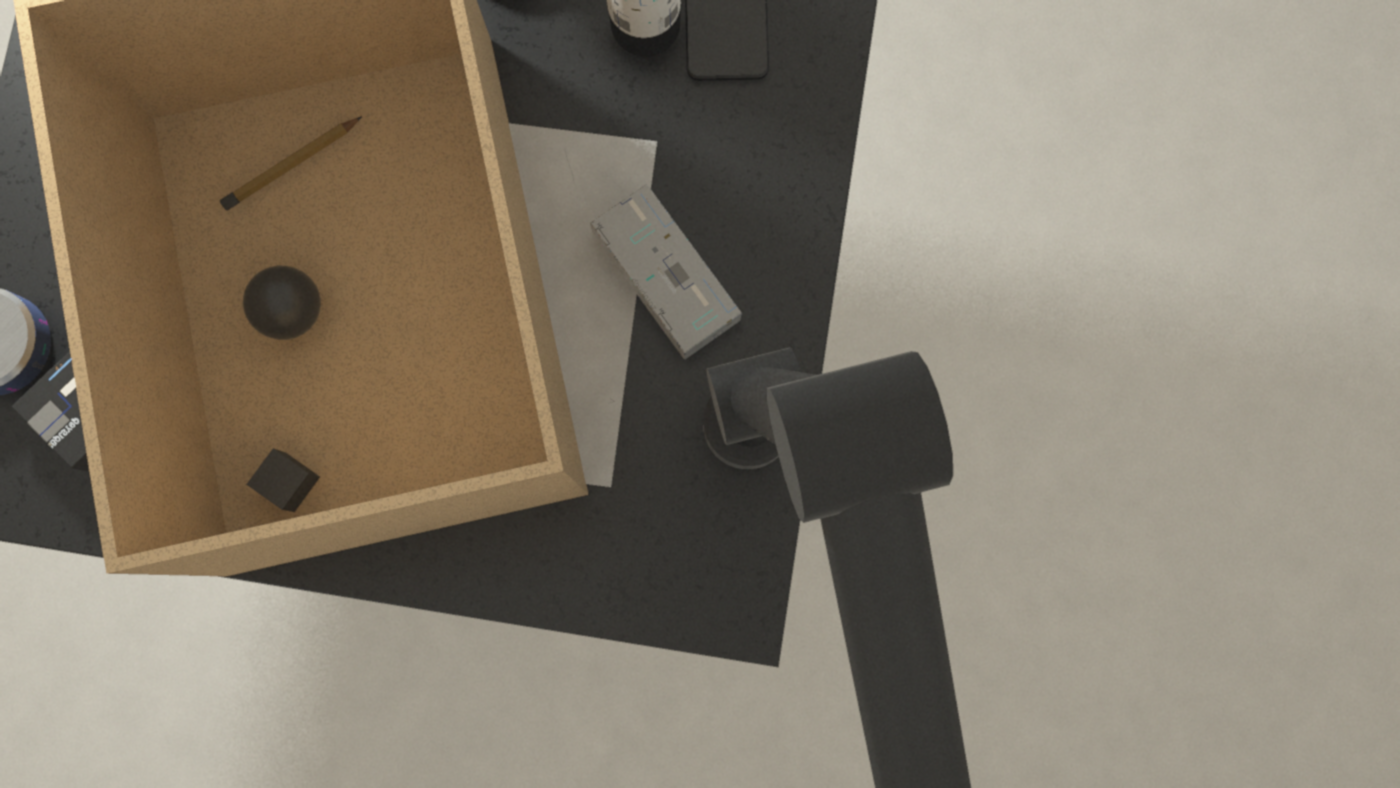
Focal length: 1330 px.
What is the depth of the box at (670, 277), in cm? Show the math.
Actual span: about 13.7 cm
Endpoints: (617, 204), (714, 338)
Span in the image = sqrt((714 - 617)^2 + (338 - 204)^2) = 165 px
Depth = focal length * actual span / span in the image = 1330 * 13.7 / 165 = 110.4 cm
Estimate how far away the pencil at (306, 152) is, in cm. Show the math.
Actual span: about 13.6 cm
Endpoints: (222, 206), (361, 117)
Span in the image = sqrt((361 - 222)^2 + (206 - 117)^2) = 165 px
Depth = focal length * actual span / span in the image = 1330 * 13.6 / 165 = 109.6 cm
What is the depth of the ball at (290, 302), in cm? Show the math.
Actual span: about 5.8 cm
Endpoints: (243, 302), (320, 302)
Span in the image = 320 - 243 = 77 px
Depth = focal length * actual span / span in the image = 1330 * 5.8 / 77 = 100.2 cm
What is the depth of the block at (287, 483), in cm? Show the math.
Actual span: about 4.2 cm
Endpoints: (261, 464), (305, 496)
Span in the image = sqrt((305 - 261)^2 + (496 - 464)^2) = 54 px
Depth = focal length * actual span / span in the image = 1330 * 4.2 / 54 = 103.4 cm
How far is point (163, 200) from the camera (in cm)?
110.4
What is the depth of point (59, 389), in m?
1.064
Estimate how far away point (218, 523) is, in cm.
106.3
